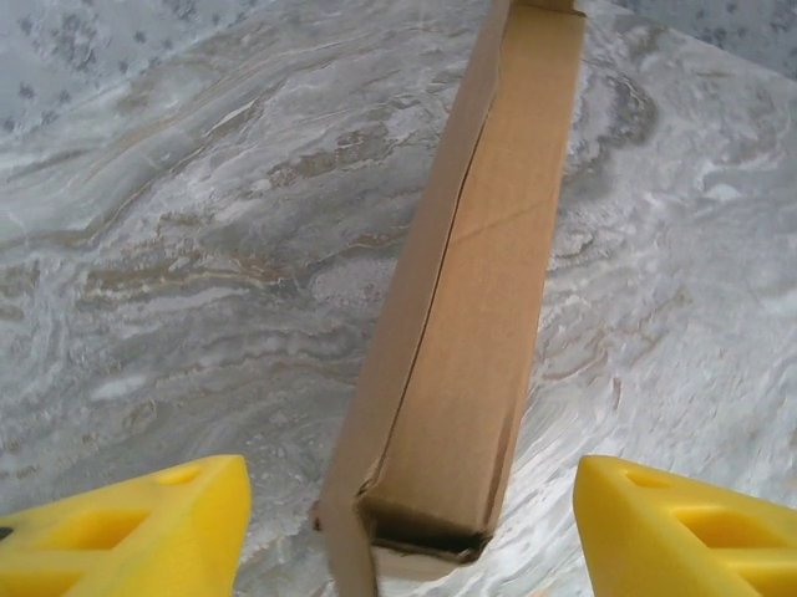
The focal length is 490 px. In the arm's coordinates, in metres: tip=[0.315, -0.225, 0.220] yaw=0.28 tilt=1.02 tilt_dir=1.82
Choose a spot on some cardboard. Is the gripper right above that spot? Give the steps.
Cardboard: at (407, 504)
Going straight down, the gripper lands at: (402, 520)
Gap right in the image ≈ 0.001 m
Gap up in the image ≈ 0.004 m
Image right, in the arm's axes = (cos(yaw), sin(yaw)) = (cos(0.28), sin(0.28)) = (0.961, 0.276)
Image up, in the arm's axes = (-sin(yaw), cos(yaw)) = (-0.276, 0.961)
Move = gap right × image right + gap up × image up = 0.001 × (0.961, 0.276) + 0.004 × (-0.276, 0.961) = (0.000, 0.004) m
Target = tip + move = (0.315, -0.225) + (0.000, 0.004) = (0.315, -0.221) m
Length of the move = √(0.000² + 0.004²) = 0.004 m
Lined up (within 0.02 m)? 0.004 < 0.02, so yes
